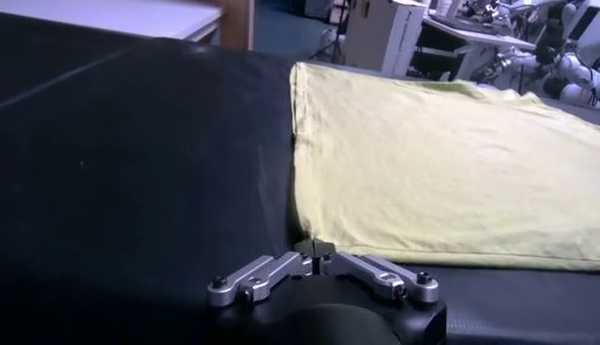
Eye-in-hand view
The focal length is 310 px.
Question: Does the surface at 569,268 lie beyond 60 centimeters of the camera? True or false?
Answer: false

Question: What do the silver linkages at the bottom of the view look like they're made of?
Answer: Metal

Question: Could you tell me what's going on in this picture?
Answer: A gripper with silver linkages is at the corner of a pale yellow piece of cloth spread on a black surface, with a cluttered workspace behind it.

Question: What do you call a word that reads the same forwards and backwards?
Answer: A palindrome

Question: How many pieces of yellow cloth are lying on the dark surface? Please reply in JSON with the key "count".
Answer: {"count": 1}

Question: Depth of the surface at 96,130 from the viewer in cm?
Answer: 33.1

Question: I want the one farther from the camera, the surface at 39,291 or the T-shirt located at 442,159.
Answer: T-shirt located at 442,159

